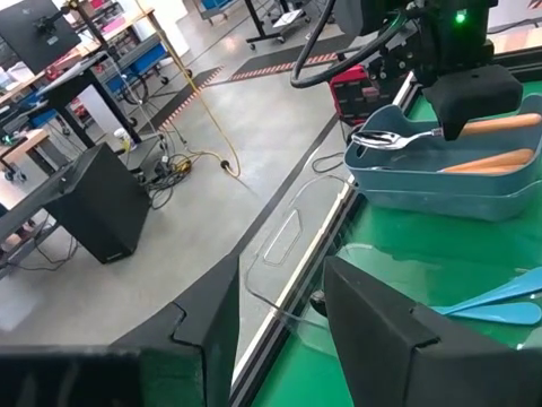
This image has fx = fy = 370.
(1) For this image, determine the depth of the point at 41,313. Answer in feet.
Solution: 7.5
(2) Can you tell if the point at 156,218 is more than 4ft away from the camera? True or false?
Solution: true
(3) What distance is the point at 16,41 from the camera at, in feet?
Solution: 7.8
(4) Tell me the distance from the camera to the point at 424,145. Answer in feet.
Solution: 1.7
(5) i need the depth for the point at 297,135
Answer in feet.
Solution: 8.6
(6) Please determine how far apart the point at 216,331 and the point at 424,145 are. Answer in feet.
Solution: 1.7
